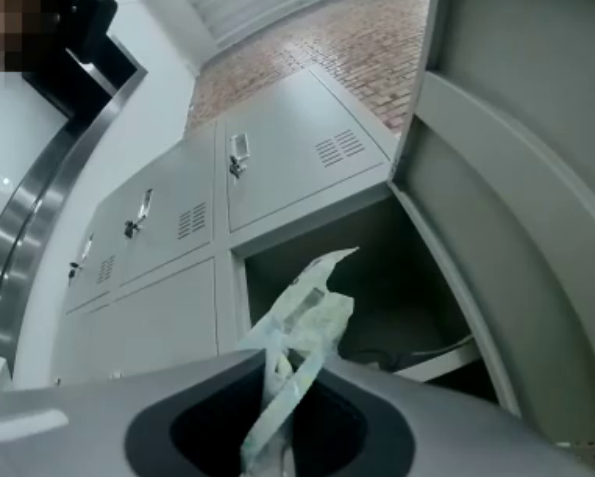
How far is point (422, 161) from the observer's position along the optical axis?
0.234 meters

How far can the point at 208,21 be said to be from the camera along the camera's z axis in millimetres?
2670

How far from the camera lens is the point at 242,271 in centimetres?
33.5

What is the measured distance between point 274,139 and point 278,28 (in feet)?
10.042

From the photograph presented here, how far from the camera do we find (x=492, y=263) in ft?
0.551

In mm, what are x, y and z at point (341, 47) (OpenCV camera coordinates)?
(336, -1359, 1411)

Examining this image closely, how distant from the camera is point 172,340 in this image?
0.293 metres

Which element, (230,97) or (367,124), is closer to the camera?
(367,124)

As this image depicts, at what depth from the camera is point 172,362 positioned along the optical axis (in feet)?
0.901

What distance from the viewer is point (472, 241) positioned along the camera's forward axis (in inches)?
7.42

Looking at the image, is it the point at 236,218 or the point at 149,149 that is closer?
the point at 236,218

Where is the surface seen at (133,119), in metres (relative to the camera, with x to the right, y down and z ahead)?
(-0.977, -0.721, 1.136)

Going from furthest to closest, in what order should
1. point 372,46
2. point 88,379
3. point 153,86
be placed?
point 153,86 > point 372,46 > point 88,379

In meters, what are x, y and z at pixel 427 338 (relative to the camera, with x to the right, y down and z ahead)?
(0.264, 0.201, 0.431)

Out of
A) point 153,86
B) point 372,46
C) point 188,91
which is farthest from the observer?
point 188,91

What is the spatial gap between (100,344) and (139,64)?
1.951m

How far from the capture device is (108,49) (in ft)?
3.494

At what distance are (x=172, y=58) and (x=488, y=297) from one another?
328.3 cm

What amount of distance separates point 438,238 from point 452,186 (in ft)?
0.191

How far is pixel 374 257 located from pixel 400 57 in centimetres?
134.3

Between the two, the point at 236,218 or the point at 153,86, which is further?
the point at 153,86

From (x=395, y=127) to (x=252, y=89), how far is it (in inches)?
48.71

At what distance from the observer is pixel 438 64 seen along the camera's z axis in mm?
164
